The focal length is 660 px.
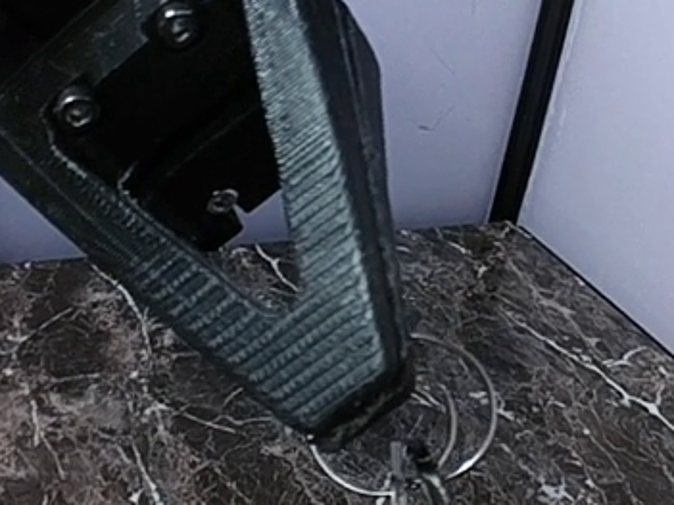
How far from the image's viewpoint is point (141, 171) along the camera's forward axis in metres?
0.114

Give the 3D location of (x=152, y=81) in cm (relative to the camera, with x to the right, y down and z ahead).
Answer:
(-3.0, -2.7, 10.2)

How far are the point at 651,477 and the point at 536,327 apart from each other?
211mm

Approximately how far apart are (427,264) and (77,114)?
2.109 ft

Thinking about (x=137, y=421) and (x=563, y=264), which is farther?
(x=563, y=264)

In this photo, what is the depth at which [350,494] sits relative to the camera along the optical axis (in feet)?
1.427

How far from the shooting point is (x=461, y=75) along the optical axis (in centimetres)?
78.3

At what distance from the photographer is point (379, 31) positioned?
0.708 meters

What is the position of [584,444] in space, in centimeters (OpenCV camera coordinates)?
(20.0, 16.0, 49.8)

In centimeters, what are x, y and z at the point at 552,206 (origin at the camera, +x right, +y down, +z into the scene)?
(28.1, -6.0, 82.9)

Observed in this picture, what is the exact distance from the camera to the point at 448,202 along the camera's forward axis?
0.873 meters

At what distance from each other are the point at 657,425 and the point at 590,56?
1.485 ft

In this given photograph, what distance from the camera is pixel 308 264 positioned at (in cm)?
8.1

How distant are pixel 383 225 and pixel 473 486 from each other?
0.415 m

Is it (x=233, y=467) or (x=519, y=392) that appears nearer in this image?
(x=233, y=467)

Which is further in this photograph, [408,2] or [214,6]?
[408,2]

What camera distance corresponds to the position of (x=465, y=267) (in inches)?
28.79

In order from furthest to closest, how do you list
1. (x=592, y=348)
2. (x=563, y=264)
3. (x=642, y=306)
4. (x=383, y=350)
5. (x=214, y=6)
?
(x=563, y=264) > (x=642, y=306) > (x=592, y=348) > (x=214, y=6) > (x=383, y=350)

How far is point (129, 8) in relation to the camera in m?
0.098

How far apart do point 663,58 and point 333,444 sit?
702 mm

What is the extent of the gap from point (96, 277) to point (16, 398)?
17.8 centimetres

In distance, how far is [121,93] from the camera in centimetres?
10.1

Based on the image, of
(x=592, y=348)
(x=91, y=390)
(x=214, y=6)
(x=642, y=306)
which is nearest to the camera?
(x=214, y=6)
